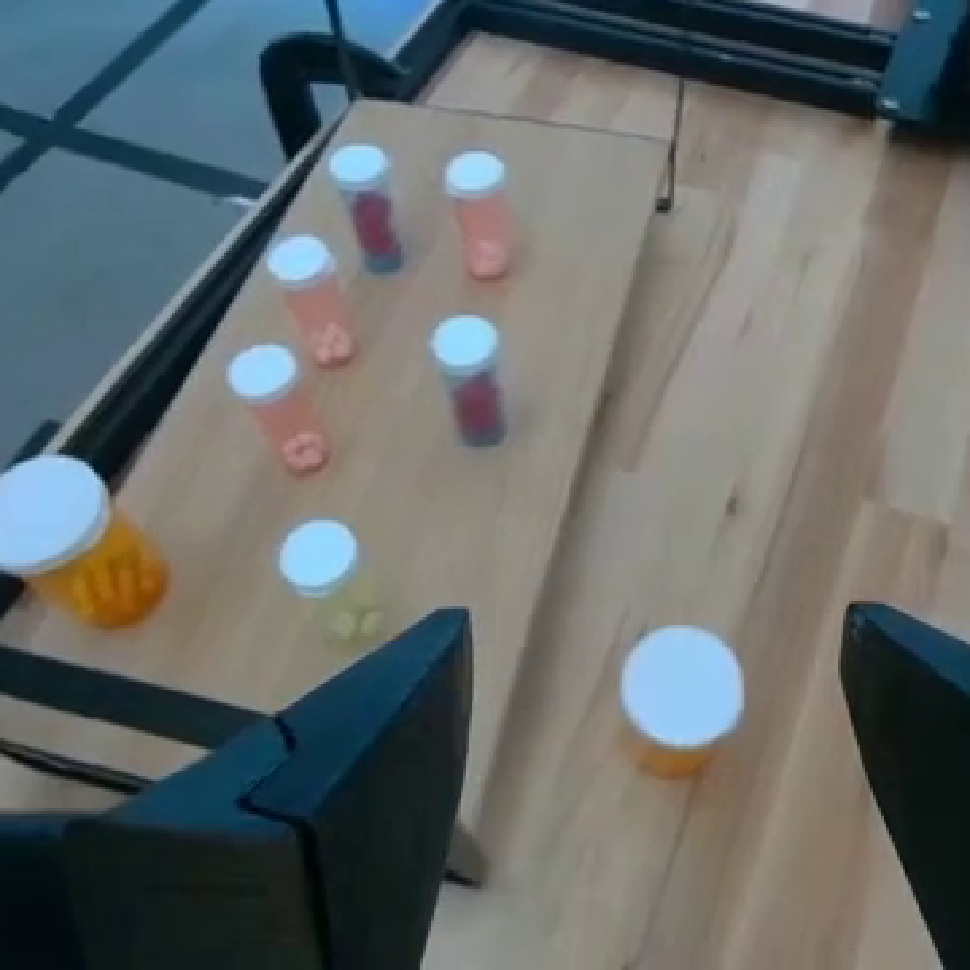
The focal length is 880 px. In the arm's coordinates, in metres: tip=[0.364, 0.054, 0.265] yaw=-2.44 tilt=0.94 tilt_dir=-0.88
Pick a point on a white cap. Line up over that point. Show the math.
White cap: at (44, 507)
Where the gripper would land: (602, 933)
Error right in the picture ~ -0.198 m
Error up in the picture ~ 0.122 m
Picture right, in the arm's axes = (cos(yaw), sin(yaw)) = (cos(-2.44), sin(-2.44)) = (-0.764, -0.645)
Picture up, in the arm's axes = (-sin(yaw), cos(yaw)) = (0.645, -0.764)
Move = error right * picture right + error up * picture up = -0.198 * (-0.764, -0.645) + 0.122 * (0.645, -0.764) = (0.230, 0.035) m
New position = tip + move = (0.364, 0.054) + (0.230, 0.035) = (0.594, 0.089) m
Distance to move = sqrt(0.230**2 + 0.035**2) = 0.233 m
Lined up before the move (within 0.02 m)? 0.233 >= 0.02, so no
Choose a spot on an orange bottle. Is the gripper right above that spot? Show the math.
Orange bottle: at (475, 176)
Where the gripper would land: (602, 933)
Error right in the picture ~ -0.055 m
Error up in the picture ~ 0.302 m
Picture right, in the arm's axes = (cos(yaw), sin(yaw)) = (cos(-2.44), sin(-2.44)) = (-0.764, -0.645)
Picture up, in the arm's axes = (-sin(yaw), cos(yaw)) = (0.645, -0.764)
Move = error right * picture right + error up * picture up = -0.055 * (-0.764, -0.645) + 0.302 * (0.645, -0.764) = (0.237, -0.195) m
New position = tip + move = (0.364, 0.054) + (0.237, -0.195) = (0.601, -0.141) m
Distance to move = sqrt(0.237**2 + (-0.195)**2) = 0.307 m
Lined up (within 0.02 m)? 0.307 >= 0.02, so no
